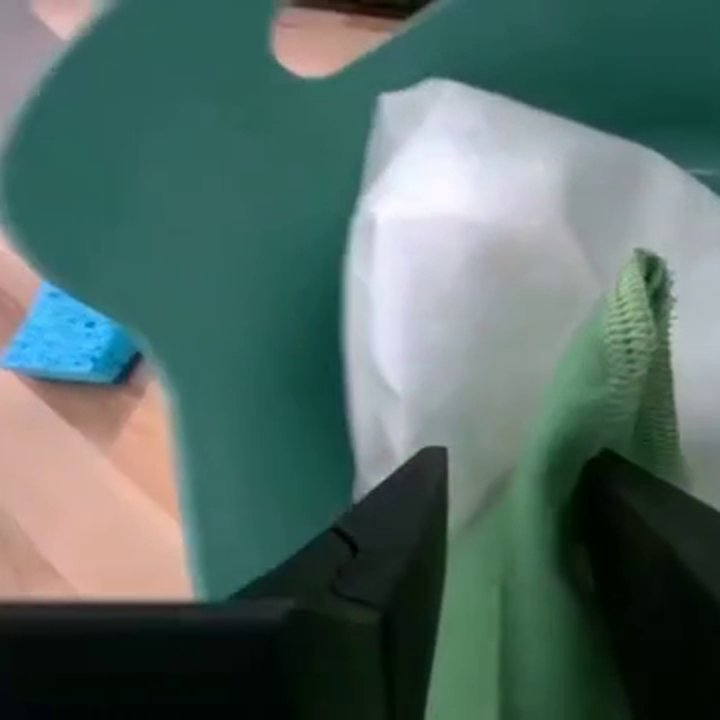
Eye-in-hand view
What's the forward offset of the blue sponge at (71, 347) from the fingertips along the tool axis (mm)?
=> ~159 mm
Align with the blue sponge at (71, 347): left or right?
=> left
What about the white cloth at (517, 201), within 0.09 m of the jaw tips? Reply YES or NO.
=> YES
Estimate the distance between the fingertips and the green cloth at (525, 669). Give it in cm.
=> ~3.0 cm
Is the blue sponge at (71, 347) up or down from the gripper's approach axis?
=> down
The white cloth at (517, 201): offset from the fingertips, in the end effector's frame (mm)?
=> right by 2 mm, up by 40 mm and forward by 43 mm
